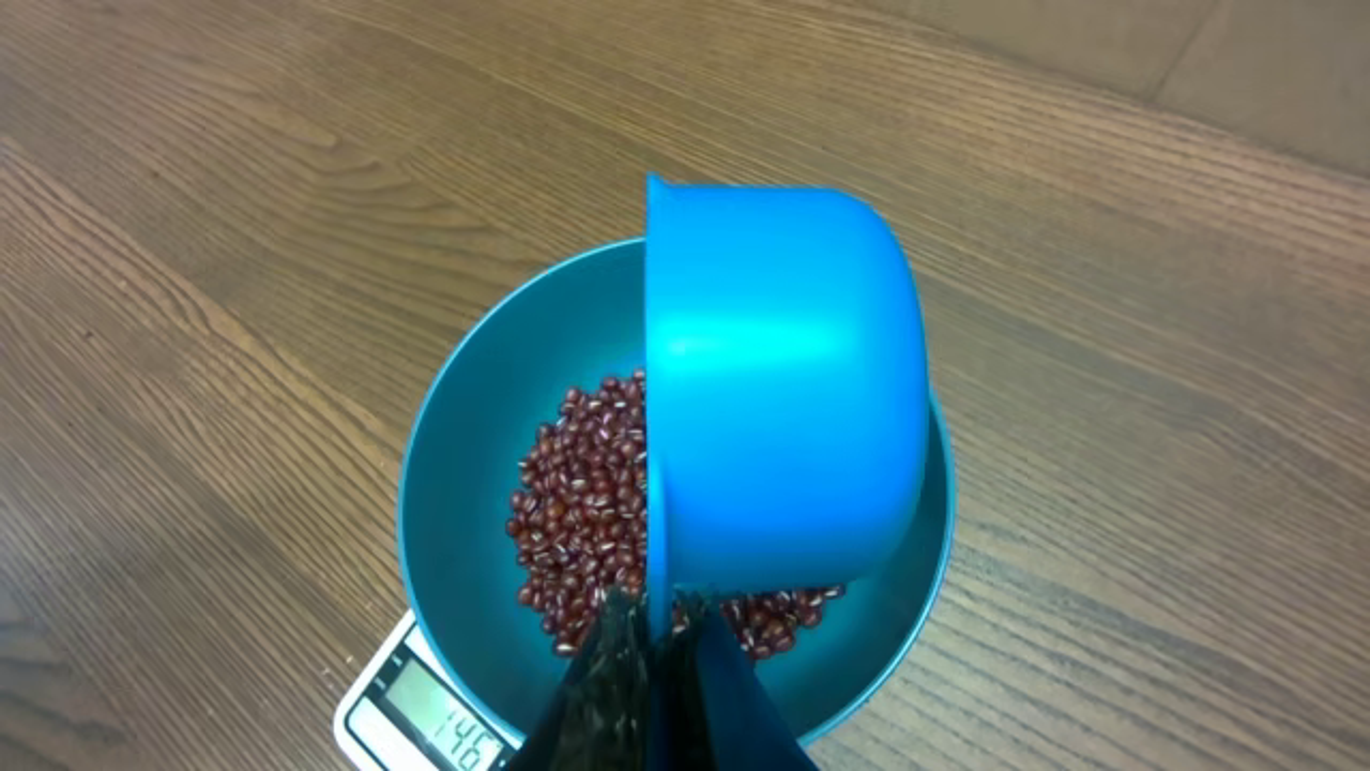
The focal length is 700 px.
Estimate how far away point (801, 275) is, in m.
0.11
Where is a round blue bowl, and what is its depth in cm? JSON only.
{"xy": [559, 335], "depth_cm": 26.2}
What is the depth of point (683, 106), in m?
0.41
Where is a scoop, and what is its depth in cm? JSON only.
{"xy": [782, 318], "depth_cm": 10.8}
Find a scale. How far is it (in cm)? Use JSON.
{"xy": [407, 724], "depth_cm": 26.6}
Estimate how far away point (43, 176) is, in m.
0.45
